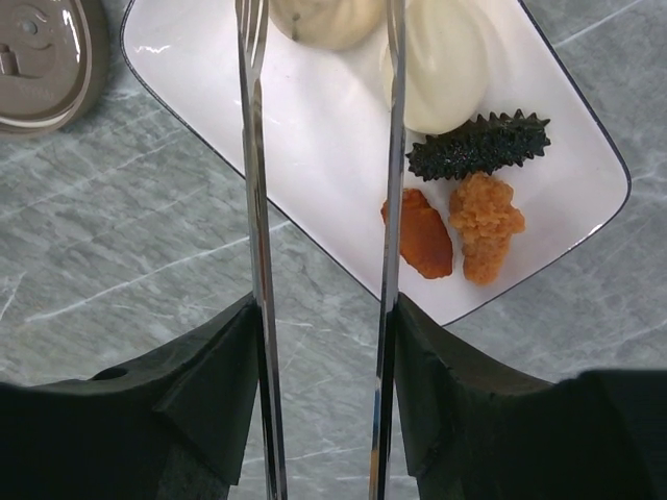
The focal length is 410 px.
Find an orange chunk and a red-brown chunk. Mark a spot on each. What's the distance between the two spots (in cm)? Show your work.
Orange chunk: pixel (484, 224), depth ≈ 21.5 cm
Red-brown chunk: pixel (422, 234), depth ≈ 24.4 cm
Offset in the image plane ≈ 2.7 cm
Depth offset = 24.4 − 21.5 = 2.9 cm
Straight-line distance = √(offset in the image plane² + depth offset²) = √(2.7² + 2.9²) = 4.0 cm
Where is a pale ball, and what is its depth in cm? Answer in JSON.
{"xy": [443, 63], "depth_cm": 17.7}
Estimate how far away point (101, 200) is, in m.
0.267
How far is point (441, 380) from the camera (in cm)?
7.1
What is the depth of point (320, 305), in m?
0.302
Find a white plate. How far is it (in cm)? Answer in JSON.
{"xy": [313, 156], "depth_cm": 23.7}
